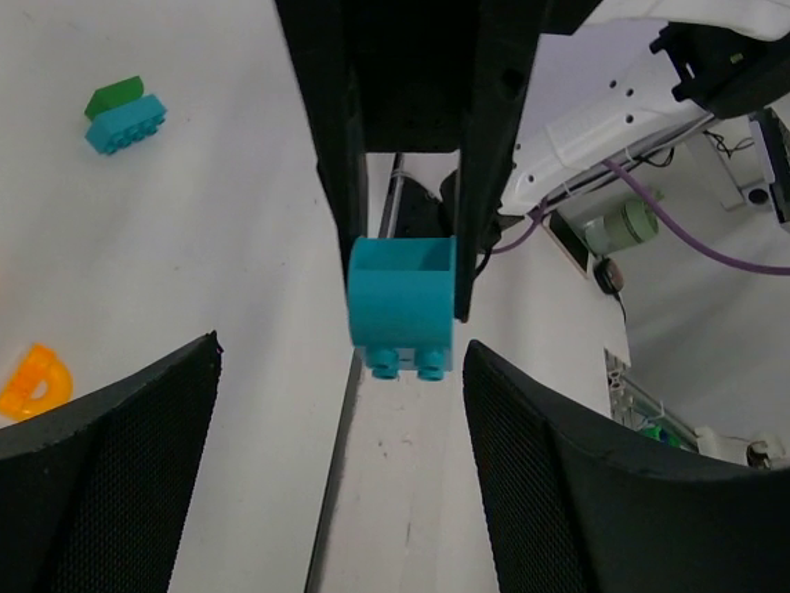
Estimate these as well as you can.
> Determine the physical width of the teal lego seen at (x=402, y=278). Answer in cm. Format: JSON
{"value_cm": 3.1}
